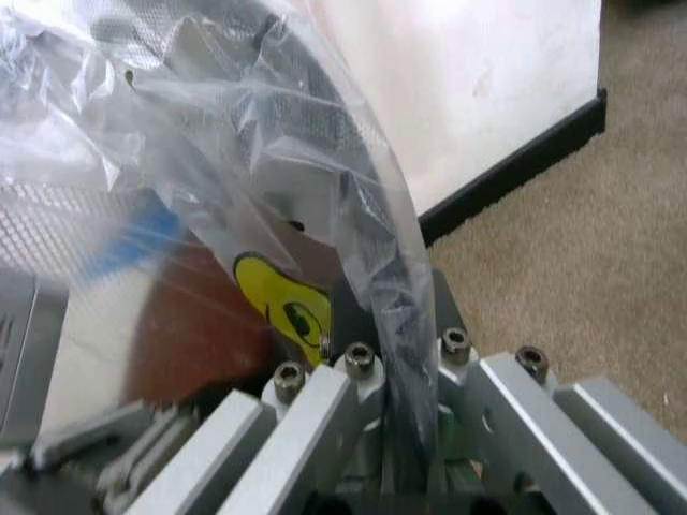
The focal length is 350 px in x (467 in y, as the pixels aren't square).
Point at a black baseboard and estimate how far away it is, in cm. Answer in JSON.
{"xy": [575, 129], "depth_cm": 53.0}
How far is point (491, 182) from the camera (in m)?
0.54
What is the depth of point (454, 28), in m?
0.43
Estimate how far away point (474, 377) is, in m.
0.08
